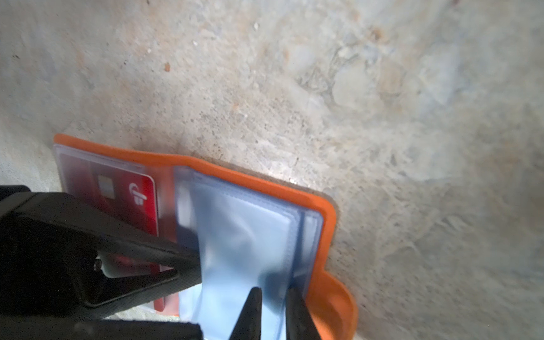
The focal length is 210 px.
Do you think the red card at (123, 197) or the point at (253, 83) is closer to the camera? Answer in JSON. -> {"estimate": "point at (253, 83)"}
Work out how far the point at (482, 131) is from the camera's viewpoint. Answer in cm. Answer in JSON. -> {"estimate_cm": 5.8}
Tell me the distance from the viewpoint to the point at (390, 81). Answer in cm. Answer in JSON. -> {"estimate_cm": 6.4}
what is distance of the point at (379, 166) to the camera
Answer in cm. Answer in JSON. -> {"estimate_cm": 7.1}
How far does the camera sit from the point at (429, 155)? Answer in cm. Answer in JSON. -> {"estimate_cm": 6.4}
